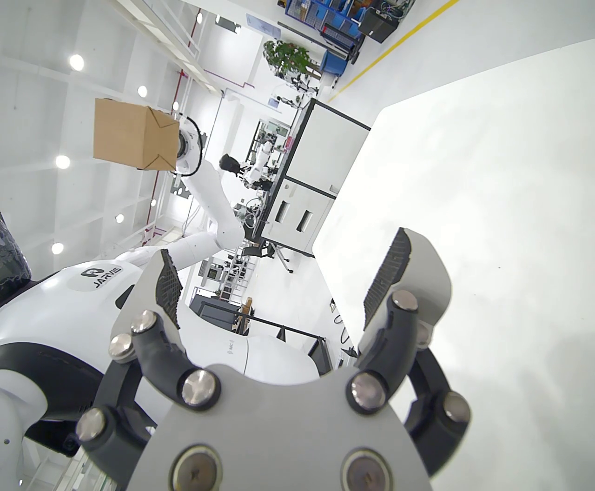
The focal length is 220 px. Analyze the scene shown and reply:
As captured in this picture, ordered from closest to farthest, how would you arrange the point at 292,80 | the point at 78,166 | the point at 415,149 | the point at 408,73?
the point at 415,149, the point at 408,73, the point at 78,166, the point at 292,80

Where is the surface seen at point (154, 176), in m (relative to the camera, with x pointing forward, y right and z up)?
(5.864, -3.523, 1.580)

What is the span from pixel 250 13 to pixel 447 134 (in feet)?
16.244

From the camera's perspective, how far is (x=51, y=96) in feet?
9.199

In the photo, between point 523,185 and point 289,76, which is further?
point 289,76

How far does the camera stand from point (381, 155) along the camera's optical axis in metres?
0.662

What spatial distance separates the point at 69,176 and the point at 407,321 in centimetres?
520.4

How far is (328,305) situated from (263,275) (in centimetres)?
344.9

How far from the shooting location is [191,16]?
4.504 metres

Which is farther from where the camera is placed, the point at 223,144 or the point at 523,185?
the point at 223,144

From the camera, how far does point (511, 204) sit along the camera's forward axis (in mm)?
271

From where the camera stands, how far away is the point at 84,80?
10.189ft

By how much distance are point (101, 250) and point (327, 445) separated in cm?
646.0

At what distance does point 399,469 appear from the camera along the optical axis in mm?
44

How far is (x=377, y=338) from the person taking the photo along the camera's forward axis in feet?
0.233

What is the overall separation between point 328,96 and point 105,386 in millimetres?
6130

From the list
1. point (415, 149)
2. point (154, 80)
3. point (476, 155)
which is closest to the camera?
point (476, 155)

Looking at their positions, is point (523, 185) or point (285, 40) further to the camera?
point (285, 40)

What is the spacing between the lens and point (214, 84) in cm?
552.4

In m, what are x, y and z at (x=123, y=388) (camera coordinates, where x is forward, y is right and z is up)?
(0.068, -0.052, -0.049)

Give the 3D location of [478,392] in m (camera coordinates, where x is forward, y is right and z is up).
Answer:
(0.232, 0.220, -0.178)

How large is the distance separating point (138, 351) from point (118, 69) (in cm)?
537.4

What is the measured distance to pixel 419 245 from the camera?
0.298 ft
